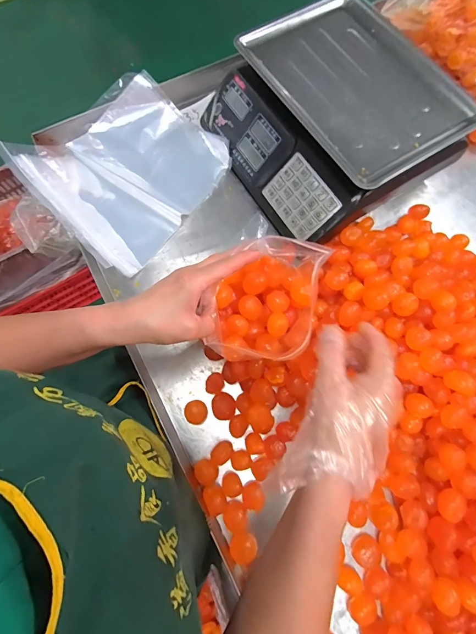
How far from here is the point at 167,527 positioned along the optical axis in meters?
0.26

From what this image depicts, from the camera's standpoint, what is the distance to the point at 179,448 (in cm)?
46.3

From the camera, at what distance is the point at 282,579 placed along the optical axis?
264 millimetres

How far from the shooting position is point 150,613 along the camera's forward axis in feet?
0.67

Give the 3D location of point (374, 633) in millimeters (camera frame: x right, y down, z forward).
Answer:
(162, 376, 396)

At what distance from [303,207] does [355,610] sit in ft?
1.76

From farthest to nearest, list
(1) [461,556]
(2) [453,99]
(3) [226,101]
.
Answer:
(3) [226,101] → (2) [453,99] → (1) [461,556]

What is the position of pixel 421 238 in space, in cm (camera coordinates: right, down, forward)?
(30.0, -12.9, 52.7)

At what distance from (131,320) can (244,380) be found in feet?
0.73

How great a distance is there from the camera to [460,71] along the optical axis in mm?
559

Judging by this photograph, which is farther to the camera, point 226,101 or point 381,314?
point 226,101

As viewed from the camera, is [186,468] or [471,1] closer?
[186,468]

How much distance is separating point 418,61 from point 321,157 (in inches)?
9.20

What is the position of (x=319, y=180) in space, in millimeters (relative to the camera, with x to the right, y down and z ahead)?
(124, -207, 488)

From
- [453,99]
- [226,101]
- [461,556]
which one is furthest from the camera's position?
[226,101]

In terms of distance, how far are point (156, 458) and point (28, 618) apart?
0.508ft

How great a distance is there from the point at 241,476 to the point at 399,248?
0.42 meters

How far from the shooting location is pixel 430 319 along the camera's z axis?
460 millimetres

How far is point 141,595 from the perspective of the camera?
0.680 feet

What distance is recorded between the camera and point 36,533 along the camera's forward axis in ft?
0.54

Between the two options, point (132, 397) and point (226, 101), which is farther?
point (226, 101)

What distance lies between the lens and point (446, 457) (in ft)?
1.36

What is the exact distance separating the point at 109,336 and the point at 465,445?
442 millimetres
